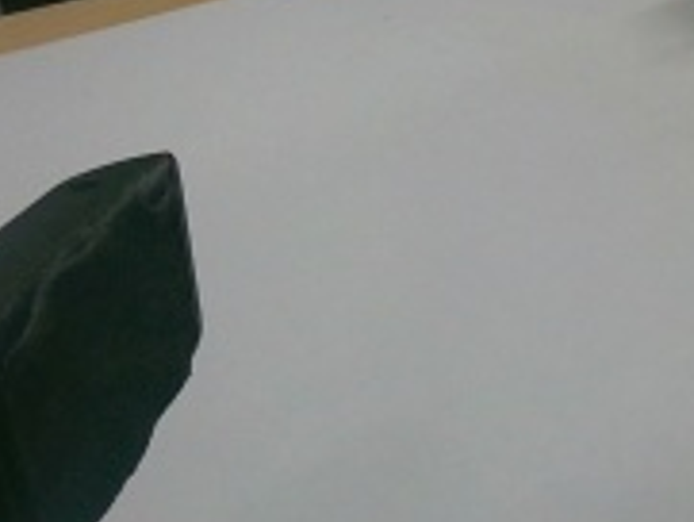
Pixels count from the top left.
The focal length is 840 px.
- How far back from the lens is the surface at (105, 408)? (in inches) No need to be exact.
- 3 in.
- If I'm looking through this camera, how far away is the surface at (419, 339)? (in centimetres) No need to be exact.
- 24 cm.
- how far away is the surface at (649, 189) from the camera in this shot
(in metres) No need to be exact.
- 0.29 m.
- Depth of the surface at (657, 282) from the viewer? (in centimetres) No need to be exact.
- 25 cm.
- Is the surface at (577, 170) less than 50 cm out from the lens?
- Yes.
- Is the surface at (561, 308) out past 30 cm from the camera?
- No.
